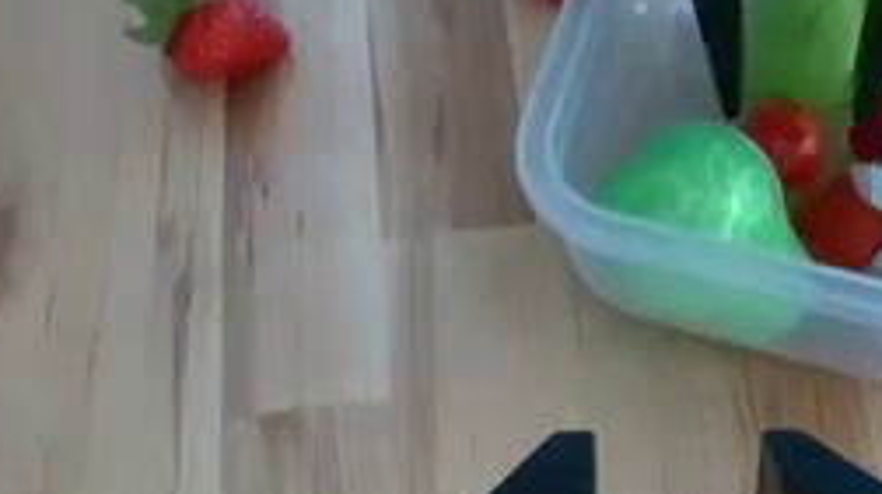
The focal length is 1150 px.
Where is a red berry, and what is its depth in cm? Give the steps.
Location: (785, 124)
Endpoints: (767, 103), (822, 181)
Span in the image = √((822 − 767)² + (181 − 103)²) = 95 px
Real span ≈ 2.7 cm
Distance from the camera = focal length × real span / span in the image = 1150 × 2.7 / 95 = 32.7 cm
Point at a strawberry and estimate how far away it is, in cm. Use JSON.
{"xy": [208, 22], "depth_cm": 32.8}
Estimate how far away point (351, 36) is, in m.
0.347
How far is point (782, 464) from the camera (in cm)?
9.8
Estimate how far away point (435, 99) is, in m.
0.338
